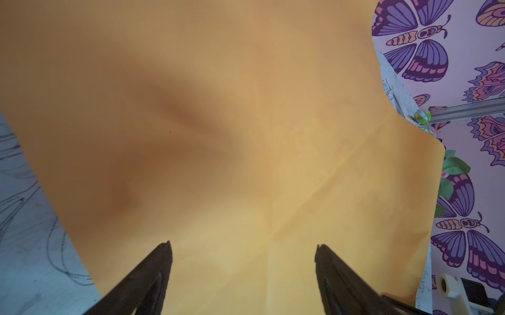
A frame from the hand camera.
Along the gripper's pointing direction, the paper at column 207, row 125 lies ahead of the fingertips by 0.094 m.
The end effector points straight at the paper after shifting 0.030 m left and 0.037 m up.
